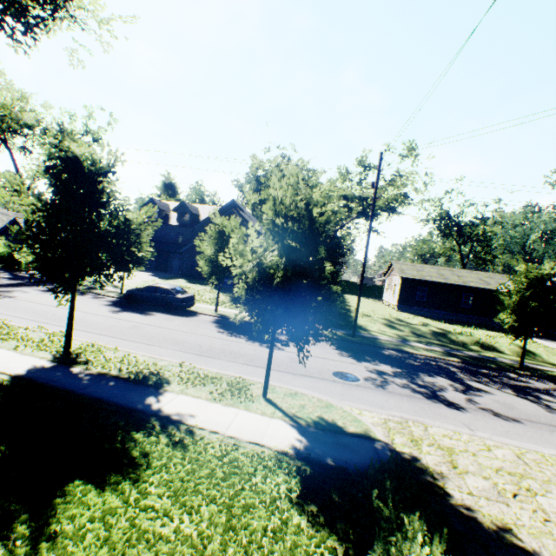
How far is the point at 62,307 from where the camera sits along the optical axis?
15625 mm

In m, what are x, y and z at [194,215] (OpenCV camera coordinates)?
(-12.30, -9.11, 40.78)

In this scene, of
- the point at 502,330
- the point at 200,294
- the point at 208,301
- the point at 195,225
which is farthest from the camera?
the point at 195,225

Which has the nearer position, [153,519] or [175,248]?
[153,519]

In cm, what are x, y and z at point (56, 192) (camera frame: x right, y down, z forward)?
(-673, -259, 843)

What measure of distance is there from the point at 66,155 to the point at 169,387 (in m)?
7.50

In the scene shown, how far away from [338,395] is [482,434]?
13.3 ft

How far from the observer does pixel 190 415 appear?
6637 millimetres

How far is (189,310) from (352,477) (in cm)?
1612

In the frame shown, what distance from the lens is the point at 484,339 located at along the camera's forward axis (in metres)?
22.4

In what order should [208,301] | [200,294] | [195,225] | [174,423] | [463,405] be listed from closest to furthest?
[174,423], [463,405], [208,301], [200,294], [195,225]

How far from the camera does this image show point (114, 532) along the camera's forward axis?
3406 mm

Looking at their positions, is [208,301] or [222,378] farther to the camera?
[208,301]

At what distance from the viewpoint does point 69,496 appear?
3.82m

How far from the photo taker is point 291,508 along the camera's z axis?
4.37 metres

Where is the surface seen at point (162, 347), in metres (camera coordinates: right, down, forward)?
(-4.73, 2.85, 11.34)

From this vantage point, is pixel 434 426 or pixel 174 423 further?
pixel 434 426

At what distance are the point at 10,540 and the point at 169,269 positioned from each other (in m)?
42.3

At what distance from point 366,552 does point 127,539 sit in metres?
3.11

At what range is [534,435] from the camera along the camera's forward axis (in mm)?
8305

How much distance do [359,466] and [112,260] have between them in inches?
374

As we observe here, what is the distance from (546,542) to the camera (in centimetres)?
455

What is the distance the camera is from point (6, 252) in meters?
26.6
